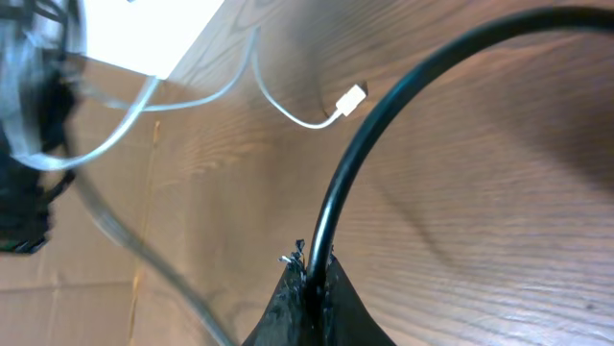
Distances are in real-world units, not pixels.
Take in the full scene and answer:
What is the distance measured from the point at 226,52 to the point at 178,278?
427 mm

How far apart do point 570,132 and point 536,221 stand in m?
0.047

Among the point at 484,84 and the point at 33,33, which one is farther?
the point at 484,84

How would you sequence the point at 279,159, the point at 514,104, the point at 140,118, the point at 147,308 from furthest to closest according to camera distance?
the point at 140,118, the point at 147,308, the point at 279,159, the point at 514,104

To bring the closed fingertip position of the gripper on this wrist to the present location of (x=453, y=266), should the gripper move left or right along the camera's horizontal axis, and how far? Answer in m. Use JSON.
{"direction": "right", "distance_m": 0.090}

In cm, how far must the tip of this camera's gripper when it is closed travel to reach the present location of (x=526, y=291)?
13.1

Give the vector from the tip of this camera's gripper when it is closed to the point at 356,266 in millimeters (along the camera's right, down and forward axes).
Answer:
(42, 41, 153)

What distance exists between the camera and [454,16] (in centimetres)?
21.0

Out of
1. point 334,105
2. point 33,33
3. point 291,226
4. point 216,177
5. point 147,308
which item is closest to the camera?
point 33,33

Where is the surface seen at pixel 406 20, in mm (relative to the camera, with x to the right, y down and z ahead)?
(80, -118, 242)

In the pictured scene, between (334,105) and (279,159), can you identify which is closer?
(334,105)

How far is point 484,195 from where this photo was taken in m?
0.179

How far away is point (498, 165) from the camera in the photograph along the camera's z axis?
0.575 feet

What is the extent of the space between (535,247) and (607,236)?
1.09 inches

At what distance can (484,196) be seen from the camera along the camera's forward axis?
0.179m

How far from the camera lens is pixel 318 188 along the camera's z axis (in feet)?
0.978

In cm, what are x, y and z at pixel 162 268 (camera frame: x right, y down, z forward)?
(-31.0, 21.1, 67.7)

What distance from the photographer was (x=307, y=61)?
0.345m

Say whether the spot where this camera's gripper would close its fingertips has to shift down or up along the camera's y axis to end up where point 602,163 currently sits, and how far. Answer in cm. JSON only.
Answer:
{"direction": "up", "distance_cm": 3.8}

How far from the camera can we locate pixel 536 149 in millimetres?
162

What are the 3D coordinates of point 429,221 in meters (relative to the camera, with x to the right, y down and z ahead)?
(0.082, 0.033, 0.204)

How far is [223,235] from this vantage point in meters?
0.454

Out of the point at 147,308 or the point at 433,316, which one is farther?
the point at 147,308

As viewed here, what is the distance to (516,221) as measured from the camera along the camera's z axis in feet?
0.539

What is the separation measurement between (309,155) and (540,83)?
0.647 ft

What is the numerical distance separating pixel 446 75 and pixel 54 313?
0.962m

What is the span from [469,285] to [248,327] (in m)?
0.271
